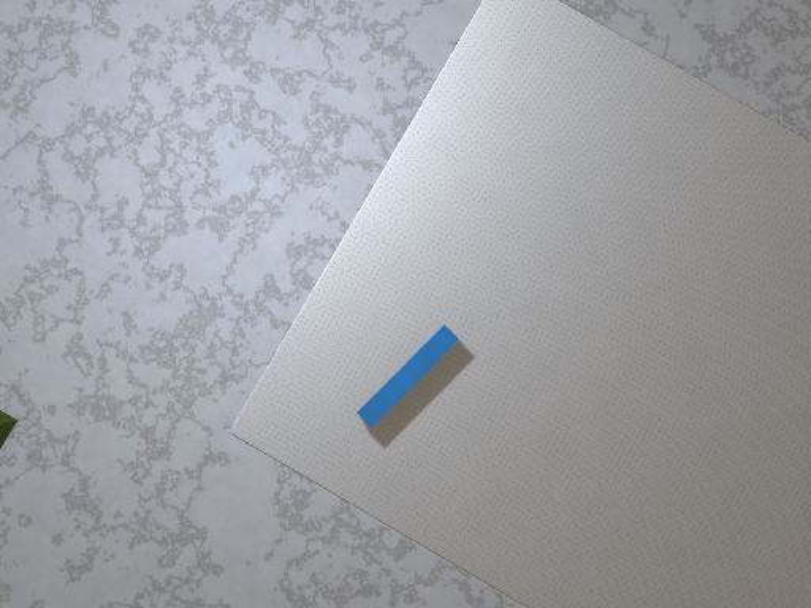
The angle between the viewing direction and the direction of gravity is 3 deg.
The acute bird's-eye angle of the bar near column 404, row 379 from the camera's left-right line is 45 deg.
